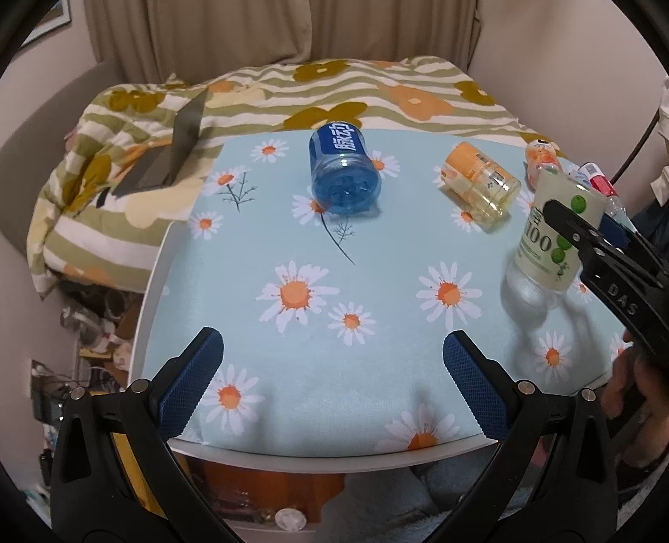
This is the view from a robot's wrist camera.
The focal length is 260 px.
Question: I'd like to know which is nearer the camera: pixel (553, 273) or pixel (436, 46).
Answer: pixel (553, 273)

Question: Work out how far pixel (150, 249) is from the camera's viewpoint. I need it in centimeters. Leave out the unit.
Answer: 53.5

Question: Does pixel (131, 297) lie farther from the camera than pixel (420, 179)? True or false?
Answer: true

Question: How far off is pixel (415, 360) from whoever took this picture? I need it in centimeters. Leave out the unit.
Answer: 18.8

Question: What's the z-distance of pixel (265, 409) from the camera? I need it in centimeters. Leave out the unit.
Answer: 16.8

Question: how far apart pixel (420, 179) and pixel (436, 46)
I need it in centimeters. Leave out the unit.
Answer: 155.3

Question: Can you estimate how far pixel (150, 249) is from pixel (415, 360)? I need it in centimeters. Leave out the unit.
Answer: 63.9

